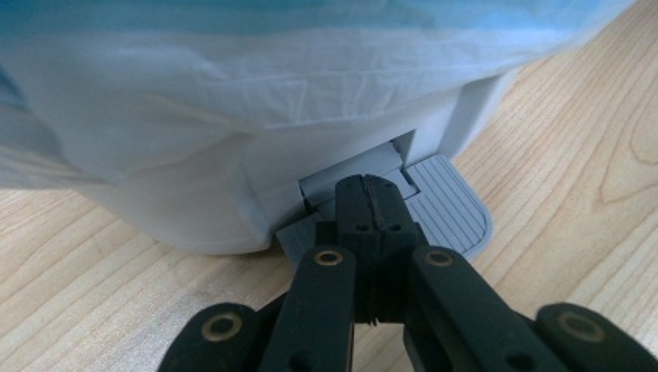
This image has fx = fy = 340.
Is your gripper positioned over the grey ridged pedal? Yes, the black gripper is over the grey ridged pedal.
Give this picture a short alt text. Black gripper at the foot pedal of a white bin
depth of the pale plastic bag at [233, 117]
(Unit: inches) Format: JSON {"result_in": 1.7}
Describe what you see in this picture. Your black gripper reaches towards a grey ridged pedal at the base of a white bin-like container, which has a pale plastic liner hanging over it and stands on a light wood-grain surface.
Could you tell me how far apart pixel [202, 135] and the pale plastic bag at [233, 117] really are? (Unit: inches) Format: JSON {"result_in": 0.3}
